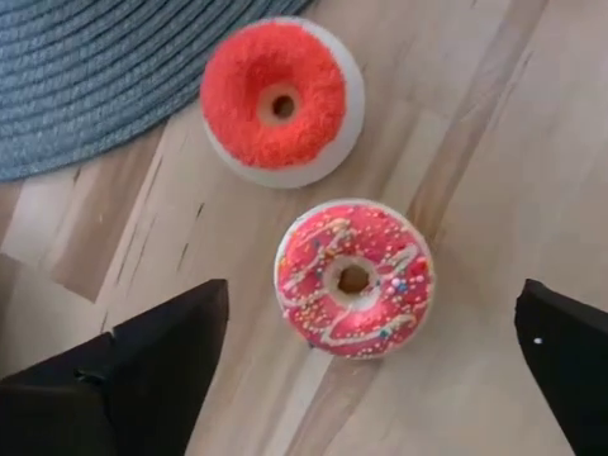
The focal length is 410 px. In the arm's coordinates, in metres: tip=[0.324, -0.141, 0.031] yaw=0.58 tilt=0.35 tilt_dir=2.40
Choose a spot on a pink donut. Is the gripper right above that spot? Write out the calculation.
Pink donut: at (355, 276)
Going straight down, the gripper lands at: (378, 295)
Error right in the picture ≈ -0.008 m
Error up in the picture ≈ 0.005 m
Picture right, in the arm's axes = (cos(yaw), sin(yaw)) = (cos(0.58), sin(0.58)) = (0.836, 0.548)
Picture up, in the arm's axes = (-sin(yaw), cos(yaw)) = (-0.548, 0.836)
Move = error right × picture right + error up × picture up = -0.008 × (0.836, 0.548) + 0.005 × (-0.548, 0.836) = (-0.009, 0.000) m
New position = tip + move = (0.324, -0.141) + (-0.009, 0.000) = (0.315, -0.141) m
Distance to move = √((-0.009)² + 0.000²) = 0.009 m
Lined up (within 0.02 m)? 0.009 < 0.02, so yes
